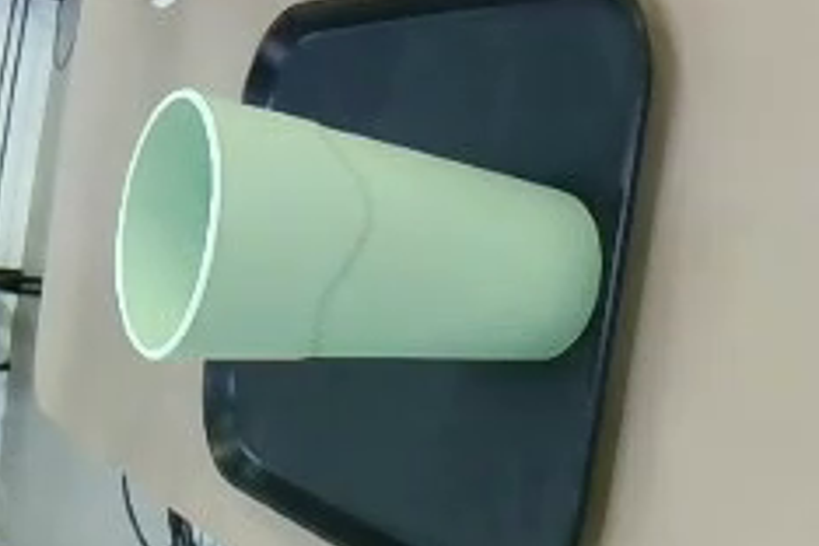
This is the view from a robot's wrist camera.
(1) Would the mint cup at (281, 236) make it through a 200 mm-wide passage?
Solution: Yes.
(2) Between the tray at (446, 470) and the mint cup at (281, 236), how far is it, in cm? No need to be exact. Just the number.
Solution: 19
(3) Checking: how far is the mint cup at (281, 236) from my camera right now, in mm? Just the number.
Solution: 377
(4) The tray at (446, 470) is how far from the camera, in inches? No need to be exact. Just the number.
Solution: 21
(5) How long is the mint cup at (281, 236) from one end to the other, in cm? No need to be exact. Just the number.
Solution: 17
